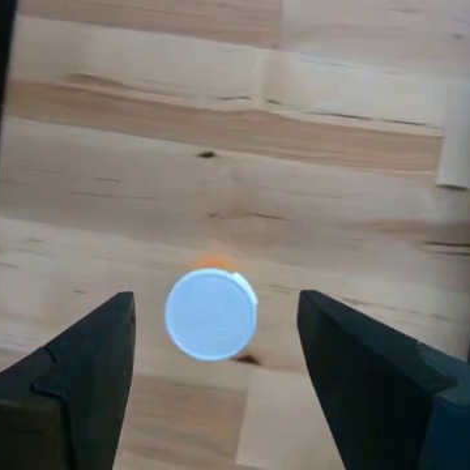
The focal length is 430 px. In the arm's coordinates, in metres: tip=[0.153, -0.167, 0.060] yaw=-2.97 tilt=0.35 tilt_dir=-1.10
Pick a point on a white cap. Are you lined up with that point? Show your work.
White cap: at (210, 300)
Where the gripper would land: (224, 298)
Offset right in the image ~ -0.004 m
Offset up in the image ~ -0.001 m
Image right, in the arm's axes = (cos(yaw), sin(yaw)) = (cos(-2.97), sin(-2.97)) = (-0.985, -0.171)
Image up, in the arm's axes = (-sin(yaw), cos(yaw)) = (0.171, -0.985)
Move = offset right * image right + offset up * image up = -0.004 * (-0.985, -0.171) + (-0.001) * (0.171, -0.985) = (0.004, 0.002) m
New position = tip + move = (0.153, -0.167) + (0.004, 0.002) = (0.157, -0.165) m
Length of the move = sqrt(0.004**2 + 0.002**2) = 0.004 m
Lined up (within 0.02 m)? 0.004 < 0.02, so yes
